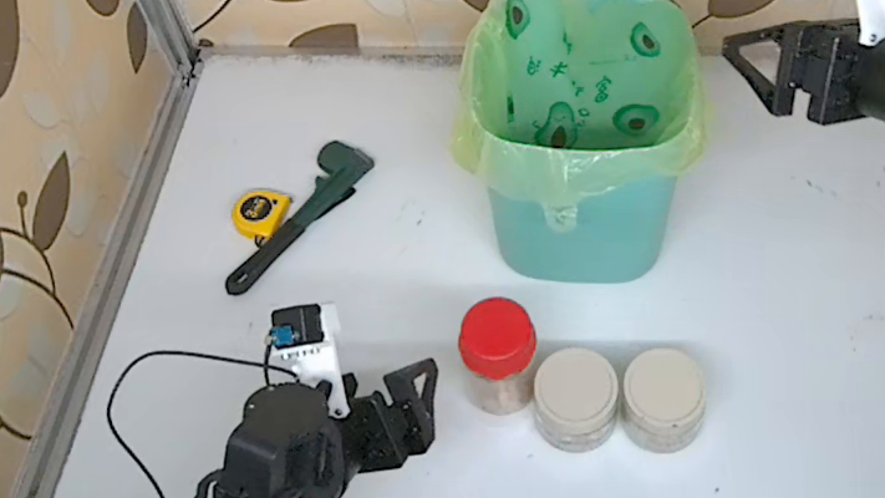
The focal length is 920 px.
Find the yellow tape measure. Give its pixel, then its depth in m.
(258, 213), 1.041 m
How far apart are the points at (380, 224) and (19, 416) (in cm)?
40.3
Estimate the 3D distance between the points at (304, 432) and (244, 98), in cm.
70.1
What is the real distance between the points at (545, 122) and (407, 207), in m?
0.195
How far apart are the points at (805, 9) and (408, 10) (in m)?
0.524
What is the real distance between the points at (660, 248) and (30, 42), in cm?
68.7
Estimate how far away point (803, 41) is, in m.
0.610
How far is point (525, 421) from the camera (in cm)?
90.9
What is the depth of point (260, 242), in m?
1.029
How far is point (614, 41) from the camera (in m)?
0.955
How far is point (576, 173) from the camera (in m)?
0.797
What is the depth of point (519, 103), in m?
0.992
